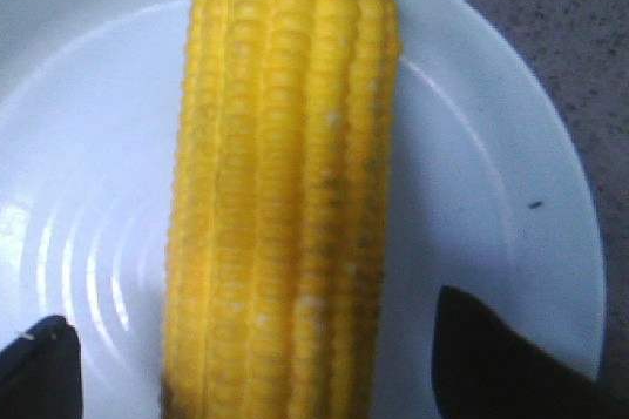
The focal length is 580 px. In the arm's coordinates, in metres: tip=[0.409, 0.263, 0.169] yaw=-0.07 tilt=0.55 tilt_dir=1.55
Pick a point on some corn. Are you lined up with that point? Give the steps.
Corn: at (275, 244)
Spot straight below the gripper: (264, 353)
Offset right in the picture ≈ 0.003 m
Offset up in the picture ≈ 0.021 m
Picture right, in the arm's axes = (cos(yaw), sin(yaw)) = (cos(-0.07), sin(-0.07)) = (0.998, -0.070)
Picture up, in the arm's axes = (-sin(yaw), cos(yaw)) = (0.070, 0.998)
Move = offset right · picture right + offset up · picture up = 0.003 · (0.998, -0.070) + 0.021 · (0.070, 0.998) = (0.004, 0.021) m
Goal = tip + move = (0.409, 0.263) + (0.004, 0.021) = (0.413, 0.284) m
Distance to move = √(0.004² + 0.021²) = 0.021 m
Lined up (within 0.02 m)? 0.021 ≥ 0.02, so no
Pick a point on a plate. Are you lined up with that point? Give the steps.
Plate: at (25, 153)
Spot straight below the gripper: (264, 353)
Offset right in the picture ≈ -0.066 m
Offset up in the picture ≈ 0.053 m
Picture right, in the arm's axes = (cos(yaw), sin(yaw)) = (cos(-0.07), sin(-0.07)) = (0.998, -0.070)
Picture up, in the arm's axes = (-sin(yaw), cos(yaw)) = (0.070, 0.998)
Move = offset right · picture right + offset up · picture up = -0.066 · (0.998, -0.070) + 0.053 · (0.070, 0.998) = (-0.062, 0.058) m
Goal = tip + move = (0.409, 0.263) + (-0.062, 0.058) = (0.347, 0.321) m
Distance to move = √((-0.062)² + 0.058²) = 0.085 m
Lined up (within 0.02 m)? 0.085 ≥ 0.02, so no
